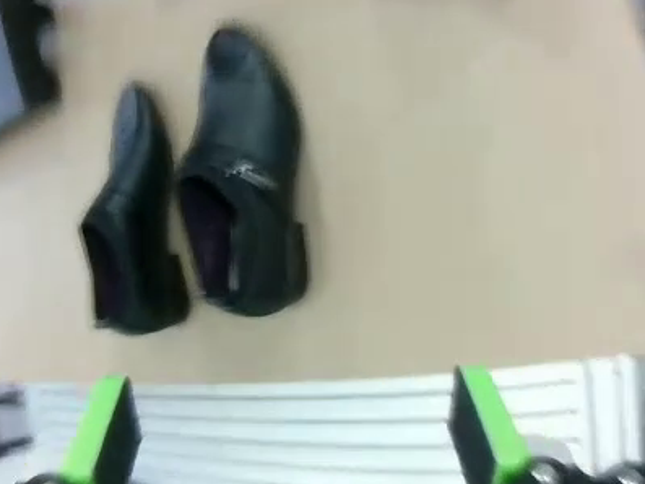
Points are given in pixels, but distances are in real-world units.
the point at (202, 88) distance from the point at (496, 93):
27 cm
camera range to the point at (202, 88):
53 cm
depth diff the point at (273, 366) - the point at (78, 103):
-15 cm
